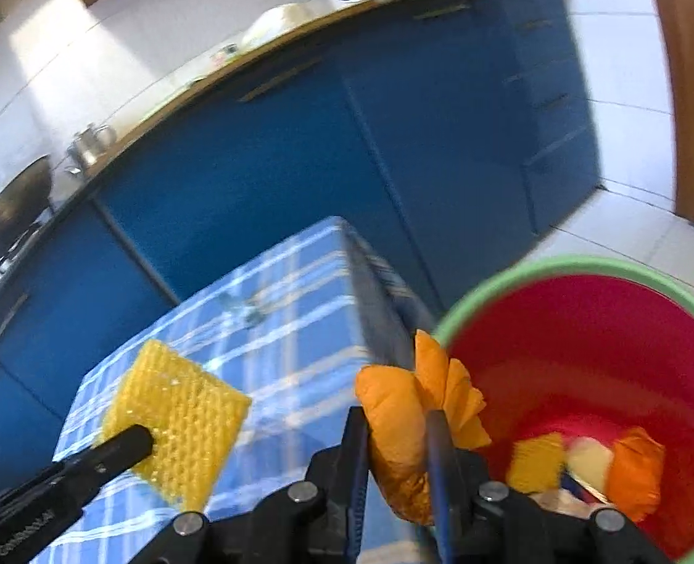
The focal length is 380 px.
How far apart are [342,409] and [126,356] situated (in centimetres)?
42.5

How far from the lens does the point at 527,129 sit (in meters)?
0.856

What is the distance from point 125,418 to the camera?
6.75 inches

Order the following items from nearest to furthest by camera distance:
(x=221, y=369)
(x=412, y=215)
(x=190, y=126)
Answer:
(x=221, y=369), (x=190, y=126), (x=412, y=215)

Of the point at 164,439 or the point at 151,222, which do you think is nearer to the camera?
the point at 164,439

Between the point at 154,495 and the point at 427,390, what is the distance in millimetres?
283

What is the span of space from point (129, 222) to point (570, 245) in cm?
111.9

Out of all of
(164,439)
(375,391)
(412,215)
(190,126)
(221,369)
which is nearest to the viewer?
(375,391)

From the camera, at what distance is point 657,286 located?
212 millimetres

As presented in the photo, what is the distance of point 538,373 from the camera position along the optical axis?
12.57 inches

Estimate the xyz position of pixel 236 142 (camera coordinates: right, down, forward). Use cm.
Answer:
(-19.3, -24.1, 60.1)

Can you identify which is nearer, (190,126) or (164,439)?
(164,439)

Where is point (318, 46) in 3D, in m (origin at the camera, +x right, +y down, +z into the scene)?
(-0.066, -0.425, 0.587)

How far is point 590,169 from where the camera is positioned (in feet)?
3.378

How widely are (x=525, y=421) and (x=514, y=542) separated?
0.372 metres

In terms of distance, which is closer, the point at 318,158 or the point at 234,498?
the point at 234,498

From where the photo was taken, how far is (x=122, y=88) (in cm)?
84.5

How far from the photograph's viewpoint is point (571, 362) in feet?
0.999

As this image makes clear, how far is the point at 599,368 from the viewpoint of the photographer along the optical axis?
0.291 m

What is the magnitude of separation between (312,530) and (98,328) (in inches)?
27.60

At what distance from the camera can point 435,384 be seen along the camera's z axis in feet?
0.407

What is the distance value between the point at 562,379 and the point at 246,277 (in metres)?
0.391

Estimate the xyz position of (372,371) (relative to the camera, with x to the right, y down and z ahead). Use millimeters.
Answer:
(8, 30, 124)
